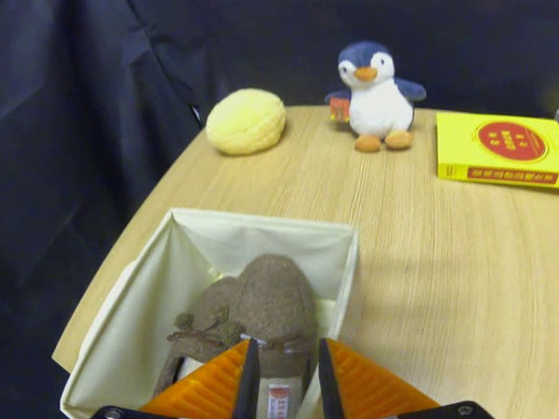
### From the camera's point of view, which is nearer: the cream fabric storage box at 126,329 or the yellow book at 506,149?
The cream fabric storage box.

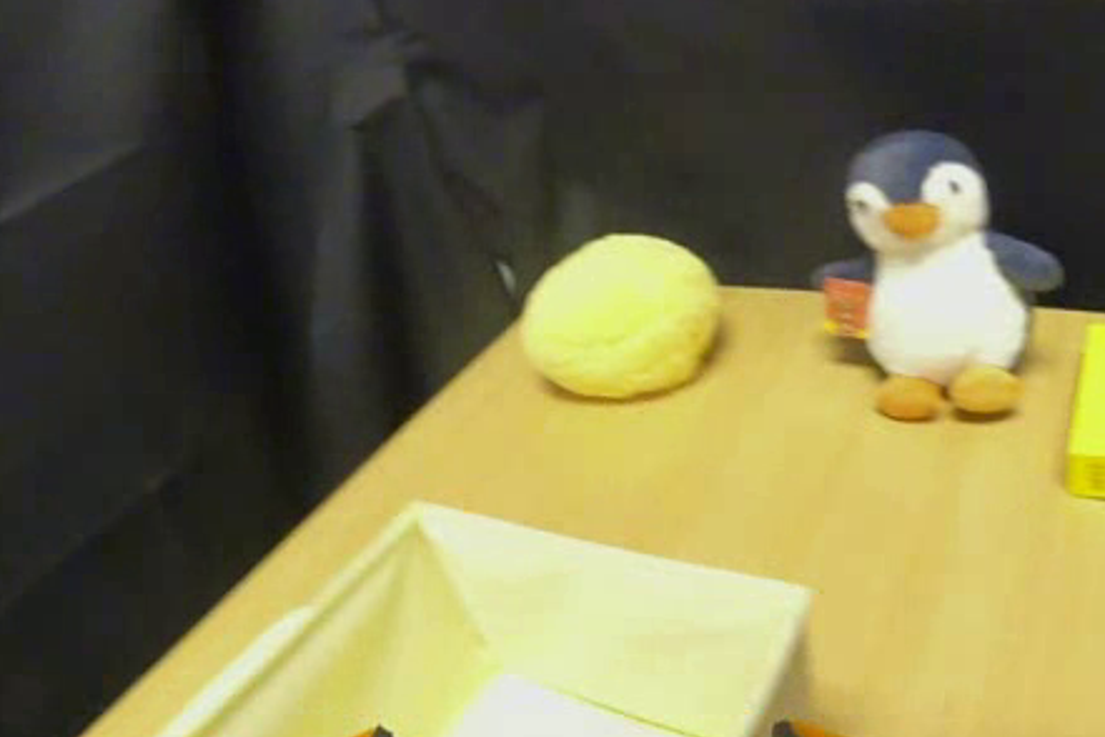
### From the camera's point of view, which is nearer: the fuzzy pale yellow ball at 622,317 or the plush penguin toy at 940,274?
The plush penguin toy.

